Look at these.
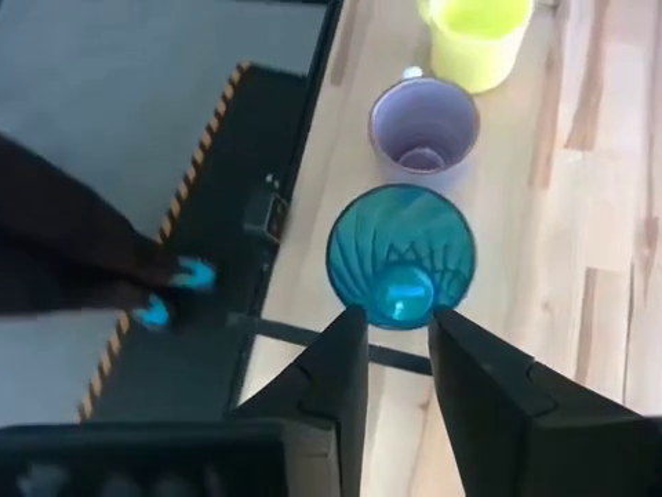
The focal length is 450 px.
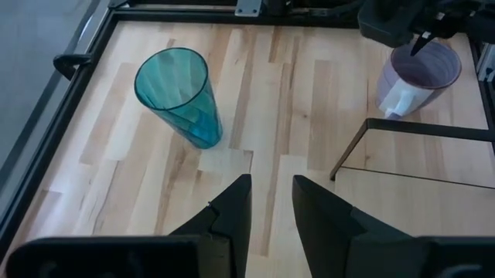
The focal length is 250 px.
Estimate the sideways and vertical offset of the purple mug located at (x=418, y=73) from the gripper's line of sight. Move the gripper 25.1 cm to the right and 2.3 cm up.
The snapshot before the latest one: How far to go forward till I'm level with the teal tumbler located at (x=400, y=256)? 16.8 cm more.
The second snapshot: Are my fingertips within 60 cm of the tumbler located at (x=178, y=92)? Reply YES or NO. YES
